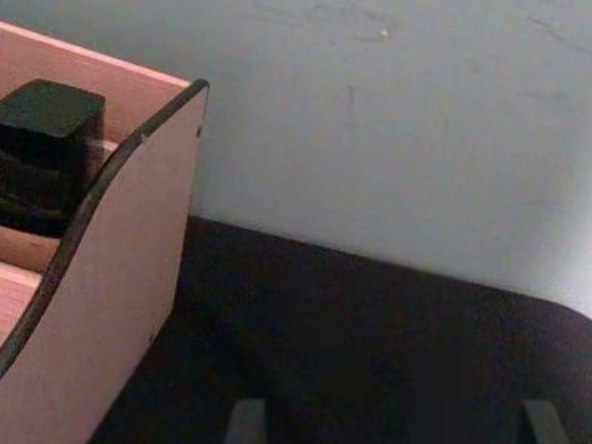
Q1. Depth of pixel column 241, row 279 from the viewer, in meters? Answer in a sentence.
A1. The depth of pixel column 241, row 279 is 0.393m.

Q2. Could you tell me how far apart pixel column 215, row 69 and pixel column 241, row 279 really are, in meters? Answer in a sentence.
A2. The real-world distance between pixel column 215, row 69 and pixel column 241, row 279 is approximately 0.130m.

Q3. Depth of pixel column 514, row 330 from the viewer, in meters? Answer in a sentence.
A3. As far as I can tell, pixel column 514, row 330 is 0.417m from the camera.

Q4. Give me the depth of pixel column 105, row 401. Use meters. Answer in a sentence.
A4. As far as I can tell, pixel column 105, row 401 is 0.290m from the camera.

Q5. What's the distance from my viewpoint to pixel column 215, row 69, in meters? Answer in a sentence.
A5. The range from the camera to pixel column 215, row 69 is 0.395m.

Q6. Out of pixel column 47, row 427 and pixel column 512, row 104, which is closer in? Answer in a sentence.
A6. From the camera's viewpoint, the closer of pixel column 47, row 427 and pixel column 512, row 104 is pixel column 47, row 427.

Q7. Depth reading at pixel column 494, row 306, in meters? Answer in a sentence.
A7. In camera coordinates, pixel column 494, row 306 has a depth of 0.433m.

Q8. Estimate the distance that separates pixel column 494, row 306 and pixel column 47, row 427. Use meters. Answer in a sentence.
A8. Pixel column 494, row 306 and pixel column 47, row 427 are 0.304m apart.

